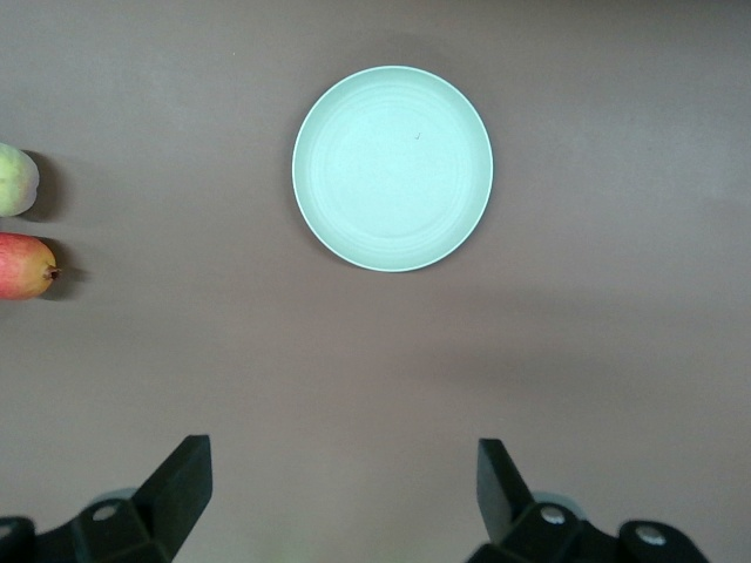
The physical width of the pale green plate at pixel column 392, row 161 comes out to 22.4 centimeters.
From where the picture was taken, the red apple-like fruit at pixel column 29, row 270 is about 49.6 centimeters away.
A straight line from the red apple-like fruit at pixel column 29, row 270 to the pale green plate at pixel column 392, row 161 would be 42.1 centimeters long.
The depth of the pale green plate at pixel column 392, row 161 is 52.5 centimeters.
